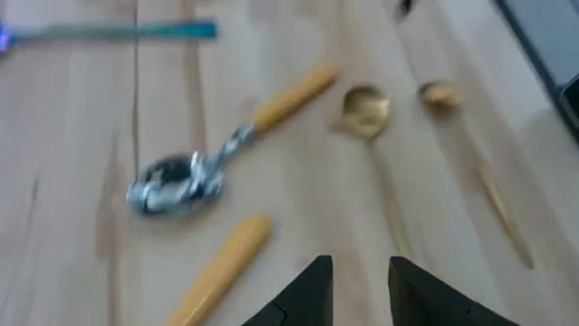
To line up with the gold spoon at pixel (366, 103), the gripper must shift right.
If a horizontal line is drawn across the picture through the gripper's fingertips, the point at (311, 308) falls below it.
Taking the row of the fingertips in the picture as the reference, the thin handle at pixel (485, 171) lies above it.
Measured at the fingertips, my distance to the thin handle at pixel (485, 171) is 221mm.
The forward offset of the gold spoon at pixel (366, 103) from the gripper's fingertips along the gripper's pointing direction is 192mm.
